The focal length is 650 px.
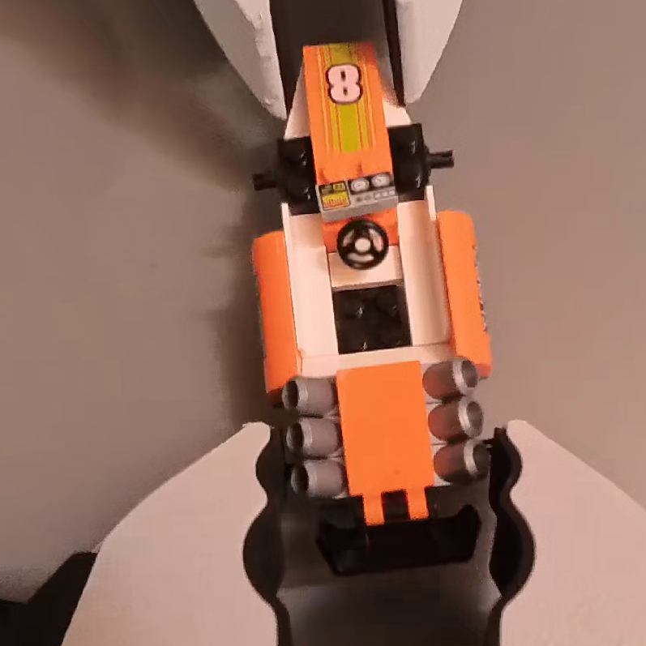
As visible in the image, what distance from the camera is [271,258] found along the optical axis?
0.481 ft

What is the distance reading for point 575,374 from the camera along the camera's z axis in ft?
0.518

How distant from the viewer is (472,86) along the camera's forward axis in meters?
0.205

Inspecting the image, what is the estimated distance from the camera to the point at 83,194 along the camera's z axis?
7.73 inches

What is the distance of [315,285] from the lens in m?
0.147

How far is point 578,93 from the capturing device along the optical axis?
20.0 centimetres

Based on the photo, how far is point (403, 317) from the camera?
0.145m

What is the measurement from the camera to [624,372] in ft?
0.514
